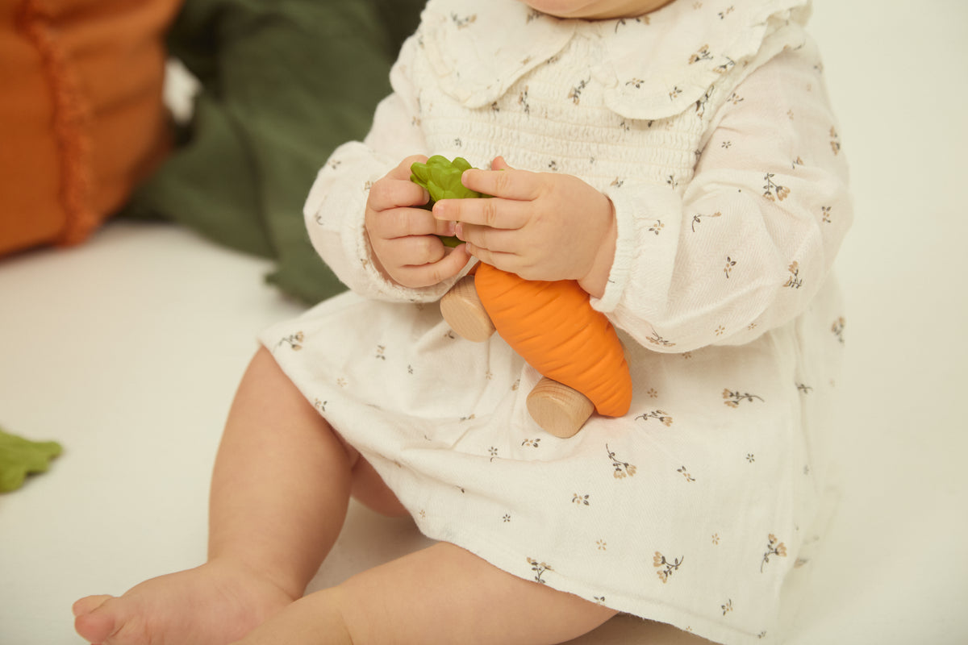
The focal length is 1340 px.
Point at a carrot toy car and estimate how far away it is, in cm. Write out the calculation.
Pixel: (536, 326)
Edges: (410, 166), (610, 416)
Size in the image = √((610 - 410)² + (416 - 166)²) = 320 px
Physical size ≈ 17.5 cm
Distance = focal length · physical size / size in the image = 1340 · 17.5 / 320 = 73.3 cm
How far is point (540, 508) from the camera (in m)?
0.727
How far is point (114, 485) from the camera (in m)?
0.887
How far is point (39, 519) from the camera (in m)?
0.849
